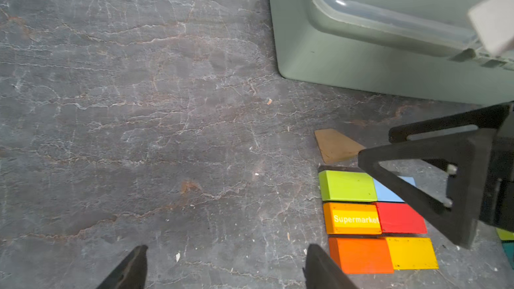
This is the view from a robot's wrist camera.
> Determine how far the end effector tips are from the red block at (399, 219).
25 centimetres
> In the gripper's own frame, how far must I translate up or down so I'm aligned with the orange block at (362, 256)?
down 11 centimetres
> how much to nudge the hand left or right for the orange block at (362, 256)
right 14 centimetres
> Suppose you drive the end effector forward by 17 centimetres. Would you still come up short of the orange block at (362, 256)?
no
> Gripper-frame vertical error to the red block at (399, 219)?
down 10 centimetres
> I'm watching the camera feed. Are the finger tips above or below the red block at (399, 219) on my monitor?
below
